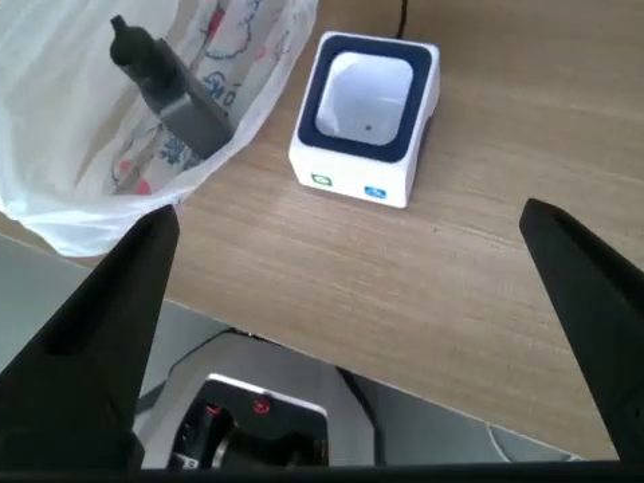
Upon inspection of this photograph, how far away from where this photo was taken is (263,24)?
435mm

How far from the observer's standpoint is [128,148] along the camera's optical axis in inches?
16.77

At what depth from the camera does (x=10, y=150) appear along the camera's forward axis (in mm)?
324

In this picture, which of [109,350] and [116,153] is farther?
[116,153]

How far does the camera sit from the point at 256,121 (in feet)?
1.20

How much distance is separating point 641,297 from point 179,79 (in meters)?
0.32

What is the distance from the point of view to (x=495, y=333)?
32.8 centimetres

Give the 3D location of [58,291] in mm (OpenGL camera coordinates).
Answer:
(-789, -150, -1291)

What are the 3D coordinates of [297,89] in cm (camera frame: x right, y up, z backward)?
(-2.3, 14.5, -41.4)

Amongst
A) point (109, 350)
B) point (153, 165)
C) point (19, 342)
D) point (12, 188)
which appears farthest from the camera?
point (19, 342)

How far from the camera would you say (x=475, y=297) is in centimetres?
33.7

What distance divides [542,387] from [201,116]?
0.32 metres

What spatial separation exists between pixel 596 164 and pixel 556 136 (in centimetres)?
3.7

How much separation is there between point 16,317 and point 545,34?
1499 mm

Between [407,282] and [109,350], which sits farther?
[407,282]

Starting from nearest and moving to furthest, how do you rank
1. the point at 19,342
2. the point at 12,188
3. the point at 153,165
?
the point at 12,188
the point at 153,165
the point at 19,342

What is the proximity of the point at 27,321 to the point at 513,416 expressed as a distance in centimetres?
141.2

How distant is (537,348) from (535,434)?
0.192ft

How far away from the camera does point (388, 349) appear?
34.0cm

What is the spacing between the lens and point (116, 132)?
16.97 inches

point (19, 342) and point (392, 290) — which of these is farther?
point (19, 342)

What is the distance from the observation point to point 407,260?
1.160 feet

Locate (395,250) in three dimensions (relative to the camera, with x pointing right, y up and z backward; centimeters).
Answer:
(5.9, -0.7, -35.8)
